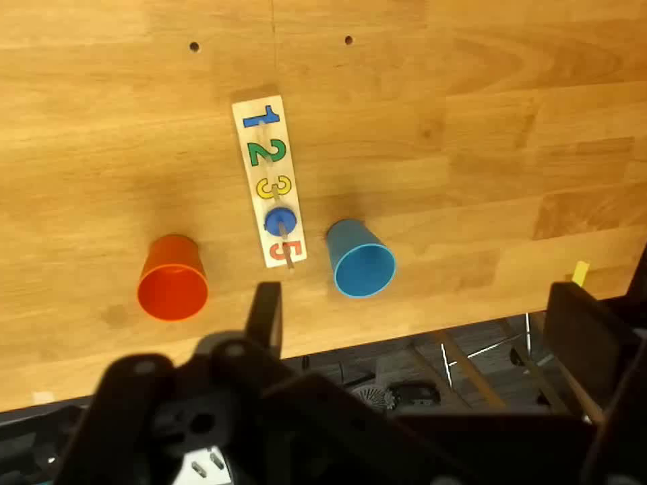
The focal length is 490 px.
how far away is the spot at column 268, row 207 from the camera in this shot
598 mm
Where in the image can you see a wooden number board?
column 267, row 182
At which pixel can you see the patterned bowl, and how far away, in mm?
not found
